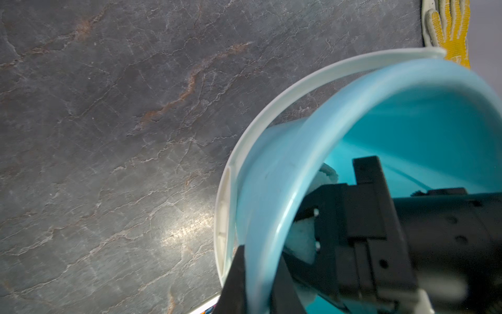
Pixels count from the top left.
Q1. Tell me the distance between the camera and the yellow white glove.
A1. 35.3 cm

